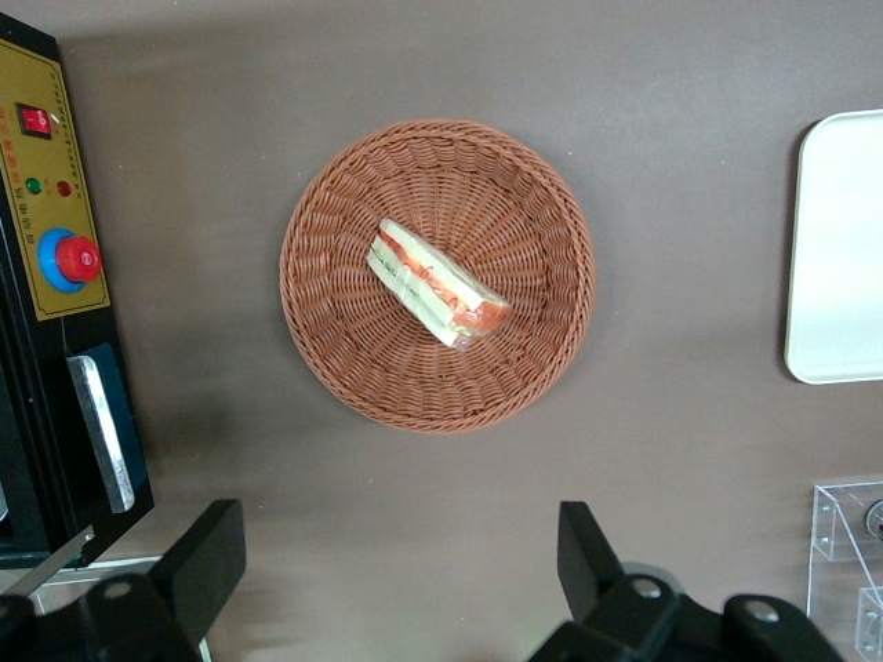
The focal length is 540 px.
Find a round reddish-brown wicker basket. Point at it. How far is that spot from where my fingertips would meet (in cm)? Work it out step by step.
Where the fingertips would meet: at (405, 509), depth ≈ 16.3 cm
Round reddish-brown wicker basket: at (458, 182), depth ≈ 51.2 cm
Ahead = object depth - fingertip depth = 51.2 - 16.3 = 34.9 cm
Right of the fingertips ≈ 2.5 cm
Down from the fingertips ≈ -20.1 cm
Total distance = √(ahead² + right² + down²) = √(34.9² + 2.5² + (-20.1)²) = 40.4 cm
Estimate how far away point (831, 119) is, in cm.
49.8
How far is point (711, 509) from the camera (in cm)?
60.3
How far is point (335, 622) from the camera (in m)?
0.656
